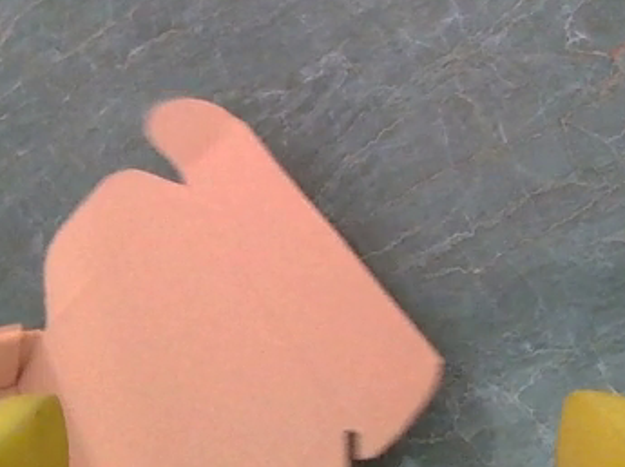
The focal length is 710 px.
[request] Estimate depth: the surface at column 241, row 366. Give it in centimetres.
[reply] 29.6 centimetres.
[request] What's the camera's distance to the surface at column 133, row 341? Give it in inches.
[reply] 12.8 inches.
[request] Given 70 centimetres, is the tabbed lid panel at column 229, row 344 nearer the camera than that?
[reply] Yes.
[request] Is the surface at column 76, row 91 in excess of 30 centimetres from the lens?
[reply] Yes.
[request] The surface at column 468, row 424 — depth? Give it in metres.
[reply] 0.269 metres.
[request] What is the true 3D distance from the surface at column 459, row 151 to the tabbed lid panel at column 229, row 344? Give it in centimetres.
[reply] 13.1 centimetres.
